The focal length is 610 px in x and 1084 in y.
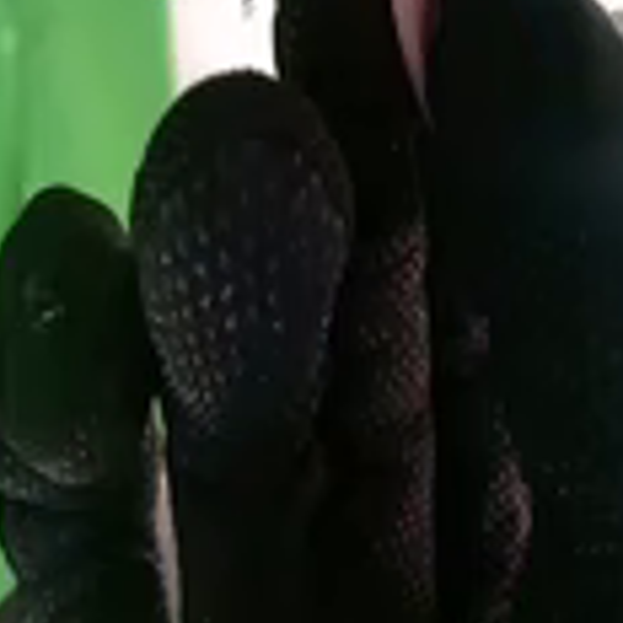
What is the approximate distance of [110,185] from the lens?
1.319 meters

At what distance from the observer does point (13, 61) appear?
112.9 cm

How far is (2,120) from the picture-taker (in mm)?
1134

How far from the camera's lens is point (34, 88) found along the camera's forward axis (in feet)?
3.827
